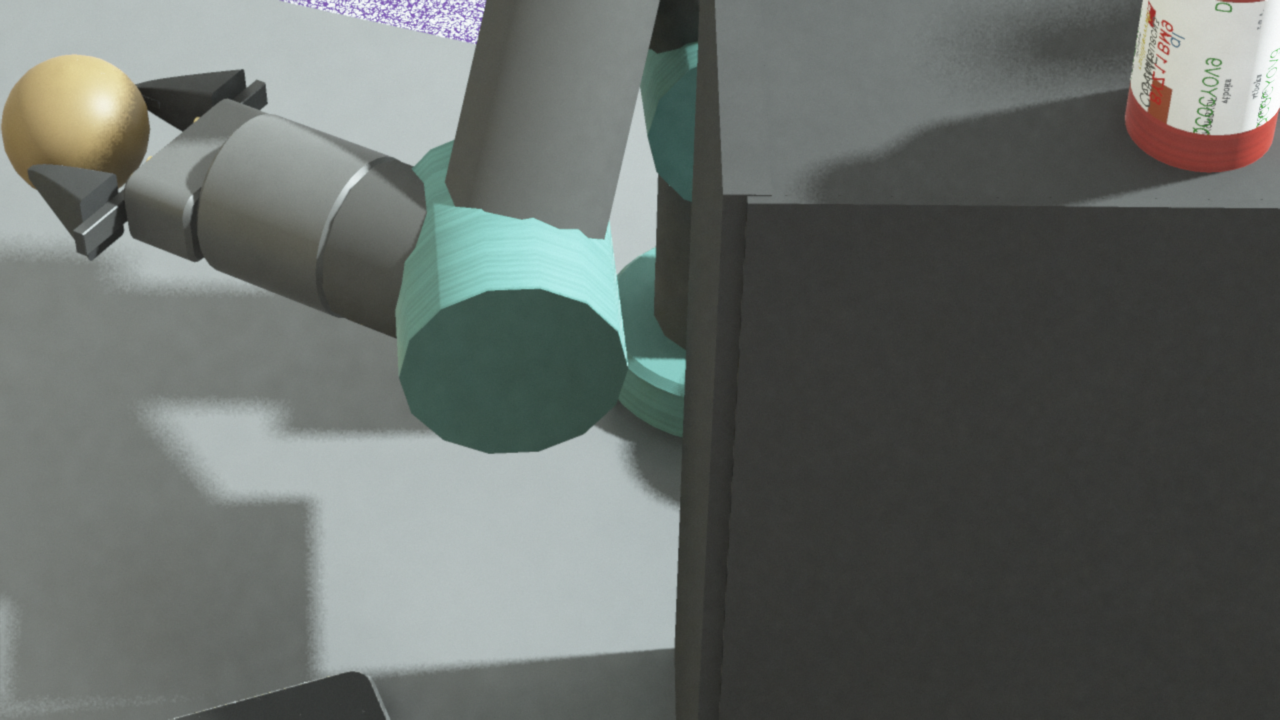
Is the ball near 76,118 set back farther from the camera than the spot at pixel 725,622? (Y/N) Y
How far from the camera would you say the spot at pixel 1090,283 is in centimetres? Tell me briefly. Estimated at 99.2cm.
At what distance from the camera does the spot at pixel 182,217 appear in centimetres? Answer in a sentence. I'd say 136.4cm.
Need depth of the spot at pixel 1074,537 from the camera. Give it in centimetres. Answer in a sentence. The spot at pixel 1074,537 sits about 107.1cm away.
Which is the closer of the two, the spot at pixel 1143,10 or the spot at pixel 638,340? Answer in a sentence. The spot at pixel 1143,10 is the nearer one.
